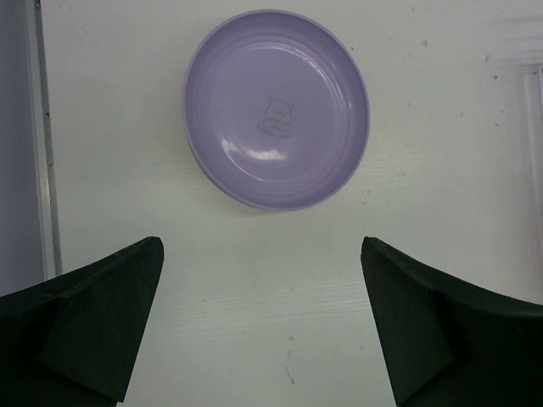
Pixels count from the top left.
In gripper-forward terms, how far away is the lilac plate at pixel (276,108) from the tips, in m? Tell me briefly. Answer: The approach-axis offset between the TCP and the lilac plate at pixel (276,108) is 0.234 m.
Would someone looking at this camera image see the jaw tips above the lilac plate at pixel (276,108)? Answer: No.
